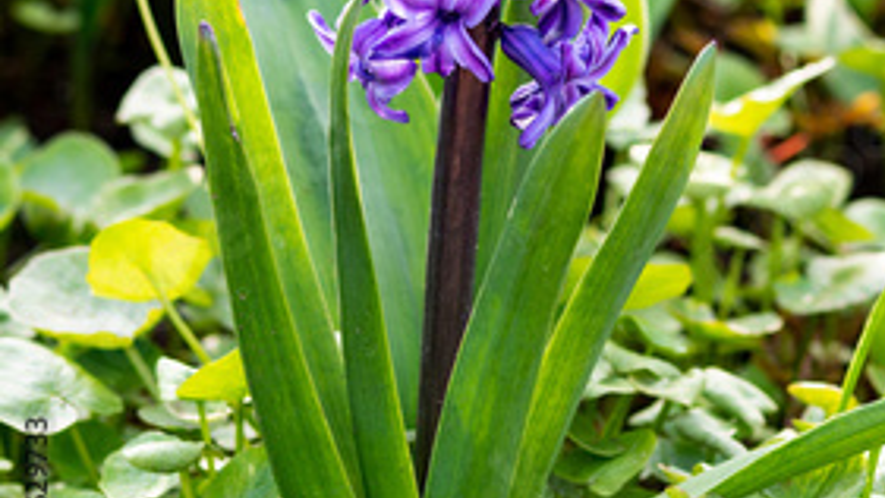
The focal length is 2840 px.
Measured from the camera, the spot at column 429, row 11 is 24.4 inches away.
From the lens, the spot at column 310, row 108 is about 29.0 inches away.
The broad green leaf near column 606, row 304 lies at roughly 25.8 inches from the camera.
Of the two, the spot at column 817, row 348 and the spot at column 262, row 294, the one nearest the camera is the spot at column 262, row 294.
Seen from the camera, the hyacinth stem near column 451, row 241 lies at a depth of 26.5 inches.
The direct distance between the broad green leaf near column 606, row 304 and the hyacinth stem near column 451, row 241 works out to 1.7 inches.
